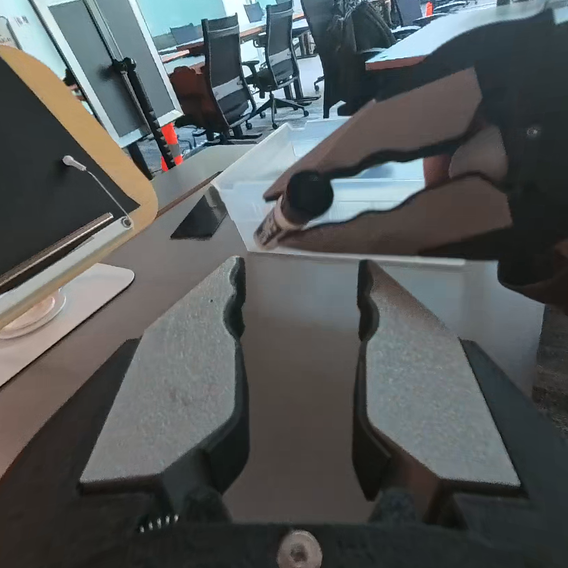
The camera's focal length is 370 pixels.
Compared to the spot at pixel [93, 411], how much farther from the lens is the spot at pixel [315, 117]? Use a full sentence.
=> The additional distance from the camera to the spot at pixel [315, 117], beyond the spot at pixel [93, 411], is 154.9 in.
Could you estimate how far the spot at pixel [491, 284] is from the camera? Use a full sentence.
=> The spot at pixel [491, 284] has a depth from the camera of 13.8 in.
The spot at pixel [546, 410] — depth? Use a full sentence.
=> In this image, the depth of the spot at pixel [546, 410] is roughly 38.6 in.
